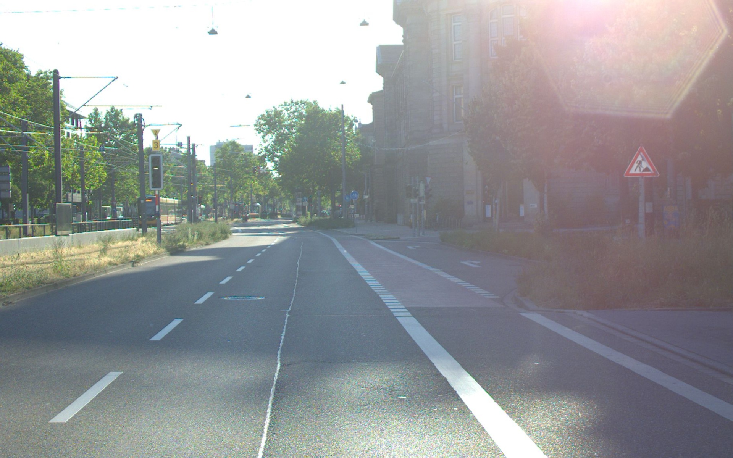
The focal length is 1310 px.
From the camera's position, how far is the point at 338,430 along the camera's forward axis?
9.10 m

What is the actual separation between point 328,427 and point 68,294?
47.8ft

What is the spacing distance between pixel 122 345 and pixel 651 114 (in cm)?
1996

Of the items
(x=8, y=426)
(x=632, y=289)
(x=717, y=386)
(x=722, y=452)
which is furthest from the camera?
(x=632, y=289)

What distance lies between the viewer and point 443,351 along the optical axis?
46.3 ft

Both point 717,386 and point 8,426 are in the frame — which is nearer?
point 8,426

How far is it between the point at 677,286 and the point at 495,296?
3844mm

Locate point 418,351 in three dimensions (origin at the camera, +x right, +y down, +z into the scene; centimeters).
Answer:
(59, 136, 1406)

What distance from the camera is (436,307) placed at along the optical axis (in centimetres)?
2025

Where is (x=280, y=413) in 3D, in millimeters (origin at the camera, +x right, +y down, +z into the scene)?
(-620, 1403, 9746)

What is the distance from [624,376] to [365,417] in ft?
11.1

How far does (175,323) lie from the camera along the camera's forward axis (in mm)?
17427

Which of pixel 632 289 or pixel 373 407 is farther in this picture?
pixel 632 289

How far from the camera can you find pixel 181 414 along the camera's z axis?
32.1 ft

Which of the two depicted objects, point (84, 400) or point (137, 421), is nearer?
point (137, 421)

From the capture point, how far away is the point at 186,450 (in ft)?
27.1

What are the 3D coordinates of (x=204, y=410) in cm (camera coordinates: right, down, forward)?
(-122, 141, 998)

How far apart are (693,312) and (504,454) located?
10362 mm

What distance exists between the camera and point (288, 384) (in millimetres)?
11419

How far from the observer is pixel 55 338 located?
1533 centimetres

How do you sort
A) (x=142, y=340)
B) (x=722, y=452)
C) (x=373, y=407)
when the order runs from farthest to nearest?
(x=142, y=340) → (x=373, y=407) → (x=722, y=452)

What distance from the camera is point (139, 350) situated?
46.4 ft

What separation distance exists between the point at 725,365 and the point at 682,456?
471 cm
